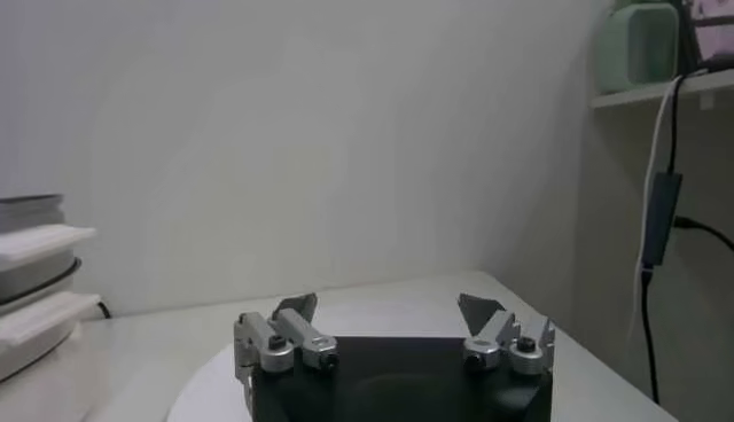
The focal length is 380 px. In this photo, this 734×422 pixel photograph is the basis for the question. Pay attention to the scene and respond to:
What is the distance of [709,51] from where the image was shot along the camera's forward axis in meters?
0.627

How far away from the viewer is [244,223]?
0.624 metres

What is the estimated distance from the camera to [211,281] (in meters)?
0.633

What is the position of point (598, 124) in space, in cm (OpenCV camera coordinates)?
(41.1, -16.0, 67.5)

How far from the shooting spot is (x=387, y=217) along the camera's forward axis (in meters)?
0.652

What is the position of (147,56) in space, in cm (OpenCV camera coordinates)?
(-34.1, -23.7, 56.8)

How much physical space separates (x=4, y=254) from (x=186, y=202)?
0.356 meters

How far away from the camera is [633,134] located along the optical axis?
2.255 ft

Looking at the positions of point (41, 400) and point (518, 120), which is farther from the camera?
point (518, 120)

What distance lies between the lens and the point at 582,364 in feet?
1.261

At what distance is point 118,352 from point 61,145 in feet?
1.096

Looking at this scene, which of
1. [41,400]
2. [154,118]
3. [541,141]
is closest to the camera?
[41,400]

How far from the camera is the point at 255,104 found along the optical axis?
595 millimetres

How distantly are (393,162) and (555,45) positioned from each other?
1.126 ft

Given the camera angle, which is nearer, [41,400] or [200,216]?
[41,400]

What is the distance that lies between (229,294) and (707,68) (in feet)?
2.625

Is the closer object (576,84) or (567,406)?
(567,406)

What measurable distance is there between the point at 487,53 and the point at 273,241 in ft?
1.571

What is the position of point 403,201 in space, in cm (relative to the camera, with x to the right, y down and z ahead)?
(5.5, -2.0, 65.1)

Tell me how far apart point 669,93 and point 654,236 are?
7.53 inches

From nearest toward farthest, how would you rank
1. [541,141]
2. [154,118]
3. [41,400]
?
[41,400]
[154,118]
[541,141]

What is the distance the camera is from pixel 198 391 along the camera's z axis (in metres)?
0.357

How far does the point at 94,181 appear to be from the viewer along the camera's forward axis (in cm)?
59.6
